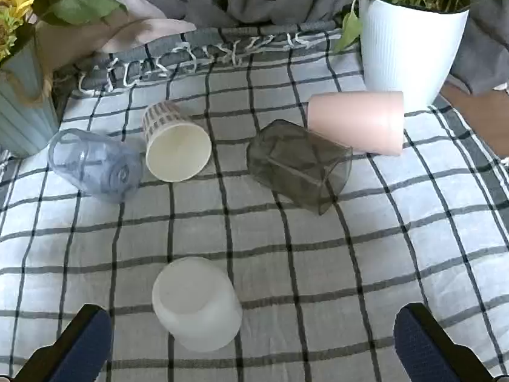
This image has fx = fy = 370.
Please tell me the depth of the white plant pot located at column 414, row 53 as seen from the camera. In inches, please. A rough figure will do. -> 15 inches
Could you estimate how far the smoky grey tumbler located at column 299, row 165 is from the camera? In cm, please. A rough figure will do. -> 36 centimeters
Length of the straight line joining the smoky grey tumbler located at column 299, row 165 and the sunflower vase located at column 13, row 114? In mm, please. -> 384 millimeters
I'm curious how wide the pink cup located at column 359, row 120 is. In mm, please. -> 65 millimeters
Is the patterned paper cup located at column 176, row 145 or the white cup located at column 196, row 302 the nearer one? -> The white cup
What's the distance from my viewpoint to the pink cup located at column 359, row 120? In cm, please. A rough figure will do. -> 38 centimeters
